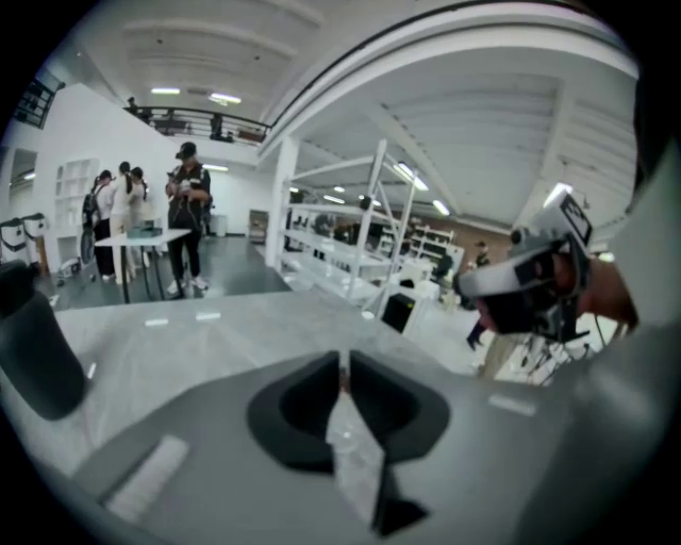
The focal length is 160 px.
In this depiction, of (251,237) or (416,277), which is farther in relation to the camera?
(251,237)

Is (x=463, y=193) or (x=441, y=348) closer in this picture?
(x=441, y=348)

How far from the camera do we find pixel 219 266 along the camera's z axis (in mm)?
2430

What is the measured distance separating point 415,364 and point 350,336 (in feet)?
0.566

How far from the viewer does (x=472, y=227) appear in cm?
454.7

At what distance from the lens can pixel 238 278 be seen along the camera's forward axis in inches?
86.36

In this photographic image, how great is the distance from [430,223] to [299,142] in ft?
17.390

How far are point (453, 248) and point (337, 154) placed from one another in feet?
15.264

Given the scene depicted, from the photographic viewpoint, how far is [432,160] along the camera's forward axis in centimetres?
237.4

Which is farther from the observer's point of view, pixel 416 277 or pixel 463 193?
pixel 463 193

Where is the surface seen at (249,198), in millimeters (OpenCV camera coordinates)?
(-3225, -2591, 4838)

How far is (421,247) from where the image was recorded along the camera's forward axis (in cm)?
560.1

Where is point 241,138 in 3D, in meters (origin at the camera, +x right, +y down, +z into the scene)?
(-3.007, -3.989, 3.457)

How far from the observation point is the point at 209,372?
206 millimetres

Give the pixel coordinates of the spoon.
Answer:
(343, 376)

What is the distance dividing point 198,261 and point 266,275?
109.1 centimetres

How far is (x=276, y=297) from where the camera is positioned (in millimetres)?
497

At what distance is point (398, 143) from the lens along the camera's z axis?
1879 mm
